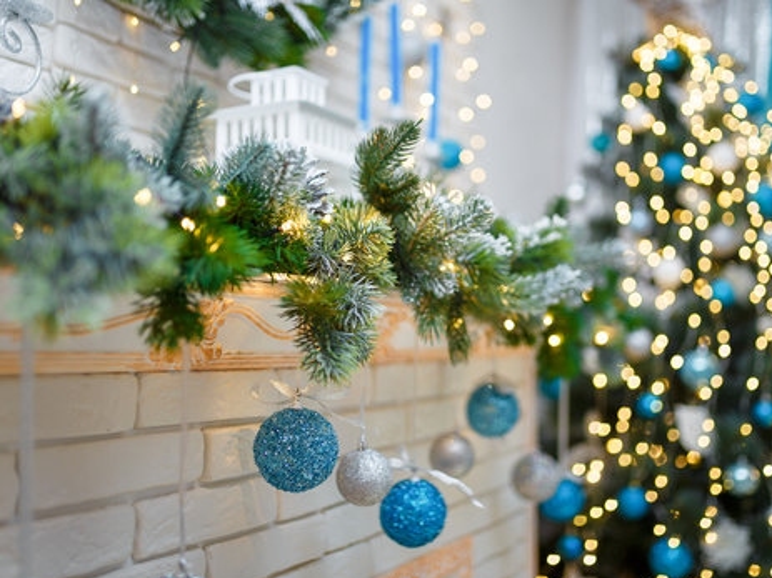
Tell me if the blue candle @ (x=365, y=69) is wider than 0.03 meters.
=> No.
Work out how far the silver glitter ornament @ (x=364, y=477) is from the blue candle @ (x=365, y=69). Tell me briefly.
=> Close to 0.84 meters.
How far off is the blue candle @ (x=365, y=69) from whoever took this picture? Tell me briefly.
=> I'd say 1.86 meters.
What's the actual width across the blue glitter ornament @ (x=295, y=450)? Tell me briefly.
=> Something like 0.10 meters.
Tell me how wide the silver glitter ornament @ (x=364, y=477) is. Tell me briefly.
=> 0.07 meters or so.
